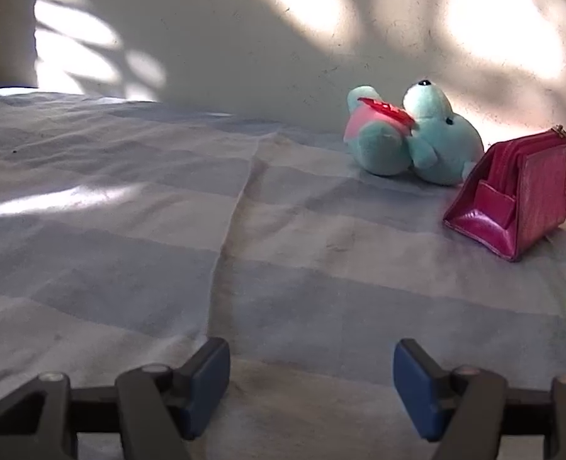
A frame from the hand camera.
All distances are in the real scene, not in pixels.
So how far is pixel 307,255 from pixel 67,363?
12.8cm
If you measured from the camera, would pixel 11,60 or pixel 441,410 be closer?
Pixel 441,410
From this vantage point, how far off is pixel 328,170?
33.6cm
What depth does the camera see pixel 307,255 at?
23.8cm
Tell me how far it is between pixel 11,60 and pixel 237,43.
27.1cm
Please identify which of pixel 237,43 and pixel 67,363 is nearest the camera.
Pixel 67,363
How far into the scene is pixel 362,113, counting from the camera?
33.1cm
